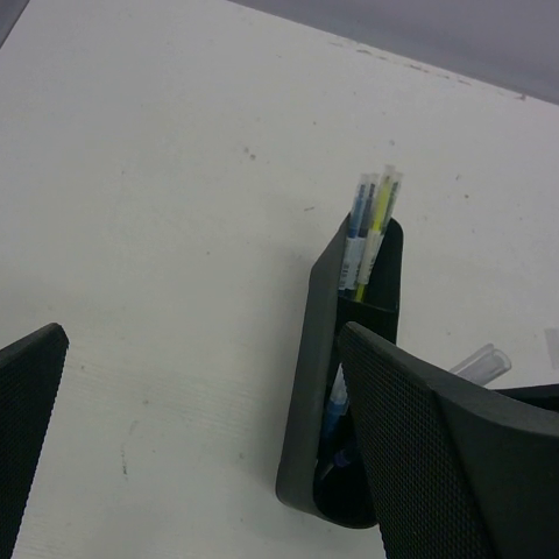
> Please report the distance between the fingertips and the narrow black plastic organiser at 340,501.
22.6 cm
